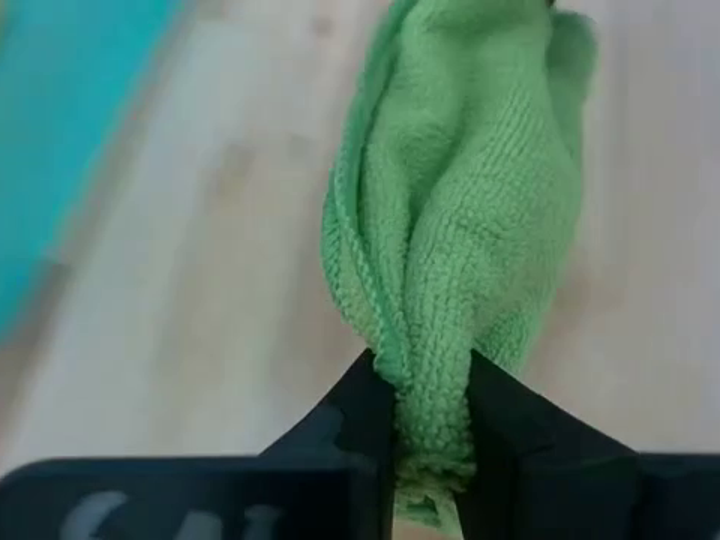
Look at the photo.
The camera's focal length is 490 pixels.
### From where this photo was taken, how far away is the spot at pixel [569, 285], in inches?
Approximately 7.3in

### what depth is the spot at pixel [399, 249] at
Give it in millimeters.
Approximately 102mm

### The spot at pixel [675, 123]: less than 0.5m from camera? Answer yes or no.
Yes

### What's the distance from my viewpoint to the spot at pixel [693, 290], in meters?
Approximately 0.180m

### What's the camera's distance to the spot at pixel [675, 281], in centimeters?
Approximately 18.2cm

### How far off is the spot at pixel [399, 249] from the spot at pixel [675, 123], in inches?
Approximately 7.1in

